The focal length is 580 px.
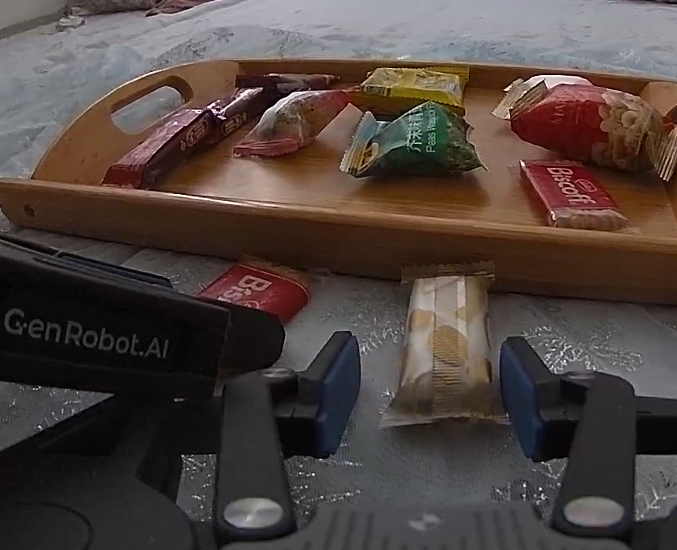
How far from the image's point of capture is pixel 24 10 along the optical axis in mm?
1179

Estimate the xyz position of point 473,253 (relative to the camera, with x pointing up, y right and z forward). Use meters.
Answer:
(0.007, 0.047, 0.200)

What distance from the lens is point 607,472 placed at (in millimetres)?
64

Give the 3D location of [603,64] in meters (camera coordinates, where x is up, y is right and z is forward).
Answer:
(0.179, 0.225, 0.440)

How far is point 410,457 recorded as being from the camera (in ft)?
0.488

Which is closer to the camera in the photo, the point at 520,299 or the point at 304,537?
the point at 304,537

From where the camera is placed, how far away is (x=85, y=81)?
1.635 ft

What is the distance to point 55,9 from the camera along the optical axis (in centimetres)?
128.1

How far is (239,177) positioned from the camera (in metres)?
0.298

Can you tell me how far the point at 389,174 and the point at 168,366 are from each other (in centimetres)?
19.1

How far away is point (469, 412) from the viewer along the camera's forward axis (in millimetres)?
153

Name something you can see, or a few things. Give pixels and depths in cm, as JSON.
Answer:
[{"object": "pale cracker packet", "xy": [445, 349], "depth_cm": 16.3}, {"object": "wooden tray", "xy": [590, 267], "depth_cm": 18.9}]

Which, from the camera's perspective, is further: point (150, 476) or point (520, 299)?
point (520, 299)

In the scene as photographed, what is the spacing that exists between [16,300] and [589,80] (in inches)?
15.76

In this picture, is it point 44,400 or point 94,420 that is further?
point 44,400

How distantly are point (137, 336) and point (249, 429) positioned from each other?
33mm

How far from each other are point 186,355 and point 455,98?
293mm

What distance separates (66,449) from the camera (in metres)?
0.077
